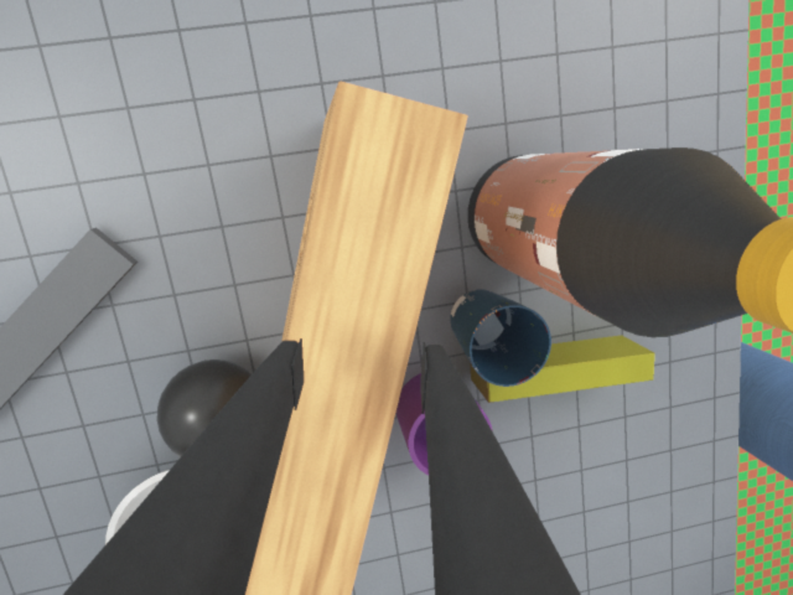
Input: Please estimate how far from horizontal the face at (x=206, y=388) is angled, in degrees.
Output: 49°.
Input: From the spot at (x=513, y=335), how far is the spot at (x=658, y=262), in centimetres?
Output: 16.7 cm.
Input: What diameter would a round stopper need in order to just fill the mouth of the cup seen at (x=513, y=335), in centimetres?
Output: 4.3 cm.
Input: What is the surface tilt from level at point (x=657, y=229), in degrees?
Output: 62°.
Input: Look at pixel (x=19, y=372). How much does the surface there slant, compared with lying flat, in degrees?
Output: 1°.
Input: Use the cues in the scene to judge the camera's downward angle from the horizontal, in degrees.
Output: 74°.
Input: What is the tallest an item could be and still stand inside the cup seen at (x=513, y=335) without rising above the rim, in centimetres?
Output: 5.4 cm.
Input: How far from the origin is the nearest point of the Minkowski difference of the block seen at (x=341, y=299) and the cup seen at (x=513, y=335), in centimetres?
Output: 5.3 cm.
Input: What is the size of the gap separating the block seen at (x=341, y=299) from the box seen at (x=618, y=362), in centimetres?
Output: 7.5 cm.
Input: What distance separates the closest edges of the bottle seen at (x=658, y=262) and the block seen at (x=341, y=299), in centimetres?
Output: 5.0 cm.
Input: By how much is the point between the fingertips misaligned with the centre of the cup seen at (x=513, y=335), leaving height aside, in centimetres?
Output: 9.5 cm.
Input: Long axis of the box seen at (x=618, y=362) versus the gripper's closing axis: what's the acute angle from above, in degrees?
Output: 6°.
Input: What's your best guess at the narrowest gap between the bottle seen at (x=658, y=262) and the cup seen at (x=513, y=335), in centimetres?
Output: 1.3 cm.
